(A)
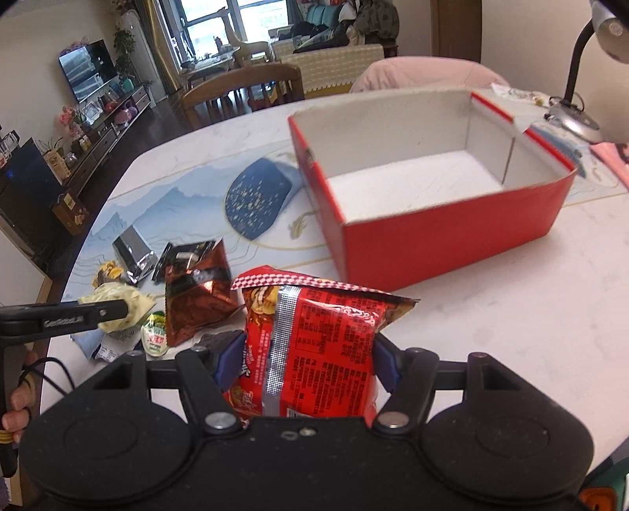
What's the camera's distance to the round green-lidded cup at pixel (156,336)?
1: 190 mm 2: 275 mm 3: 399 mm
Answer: 2
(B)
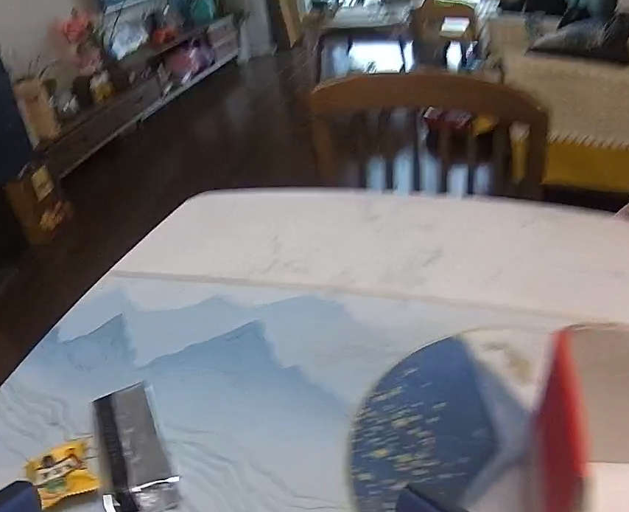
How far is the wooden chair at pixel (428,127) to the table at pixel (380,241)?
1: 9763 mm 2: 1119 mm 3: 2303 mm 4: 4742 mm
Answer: 3
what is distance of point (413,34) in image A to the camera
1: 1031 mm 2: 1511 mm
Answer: 2
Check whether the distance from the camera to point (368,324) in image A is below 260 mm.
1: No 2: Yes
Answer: 2
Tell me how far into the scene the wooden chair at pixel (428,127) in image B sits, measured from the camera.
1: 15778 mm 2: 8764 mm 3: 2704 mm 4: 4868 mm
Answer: 3
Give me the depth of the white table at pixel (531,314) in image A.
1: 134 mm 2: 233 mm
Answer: 2
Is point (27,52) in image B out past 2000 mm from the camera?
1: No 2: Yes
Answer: 2
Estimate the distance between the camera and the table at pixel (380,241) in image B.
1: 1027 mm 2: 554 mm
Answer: 2
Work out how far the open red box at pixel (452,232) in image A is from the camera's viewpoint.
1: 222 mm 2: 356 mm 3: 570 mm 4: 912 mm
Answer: 1
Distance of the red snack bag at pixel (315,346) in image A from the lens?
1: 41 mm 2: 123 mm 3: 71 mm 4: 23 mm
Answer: 2
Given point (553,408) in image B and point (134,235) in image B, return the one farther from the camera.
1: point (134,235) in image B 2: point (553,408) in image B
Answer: 1
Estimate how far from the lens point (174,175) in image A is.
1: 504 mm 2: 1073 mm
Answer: 1
